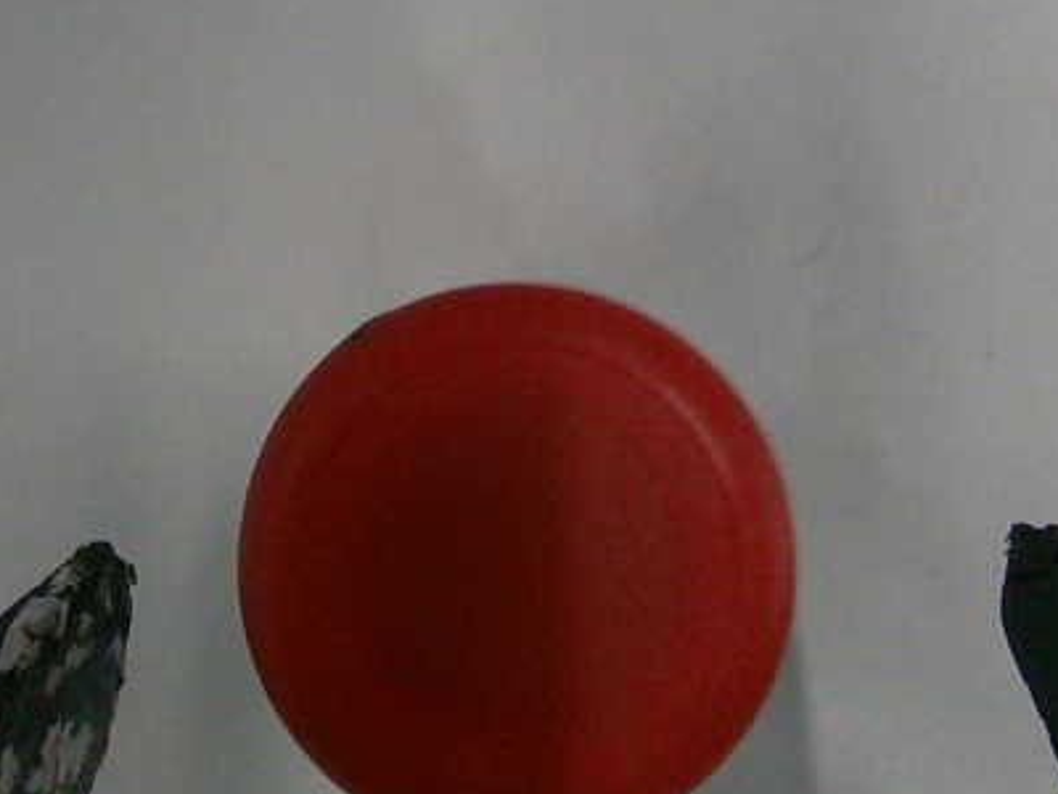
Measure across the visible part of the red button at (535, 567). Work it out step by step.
Real span ~ 3.8 cm
Opposite edges: (242, 567), (792, 567)
Apparent span = 792 - 242 = 550 px
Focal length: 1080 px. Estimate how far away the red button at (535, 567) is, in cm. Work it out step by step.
Distance = focal length * real span / apparent span = 1080 * 3.8 / 550 = 7.5 cm
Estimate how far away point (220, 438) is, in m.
0.142
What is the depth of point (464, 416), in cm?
7.3
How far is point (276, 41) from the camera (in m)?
0.152
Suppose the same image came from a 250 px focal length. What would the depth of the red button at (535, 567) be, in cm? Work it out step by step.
Distance = focal length * real span / apparent span = 250 * 3.8 / 550 = 1.7 cm
